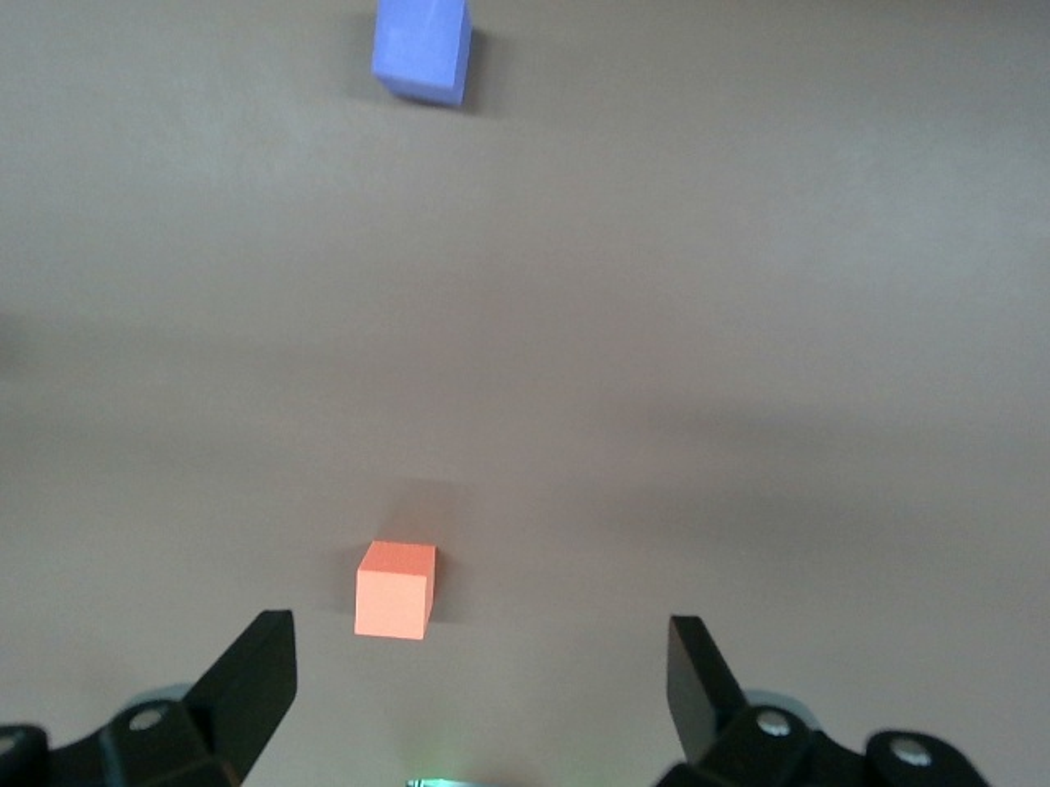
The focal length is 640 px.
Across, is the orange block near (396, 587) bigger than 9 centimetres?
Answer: No
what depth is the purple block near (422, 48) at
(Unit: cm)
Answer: 45.6 centimetres
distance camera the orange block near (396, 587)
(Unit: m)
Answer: 0.548 metres
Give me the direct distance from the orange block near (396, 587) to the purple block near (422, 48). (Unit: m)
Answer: 0.429 metres
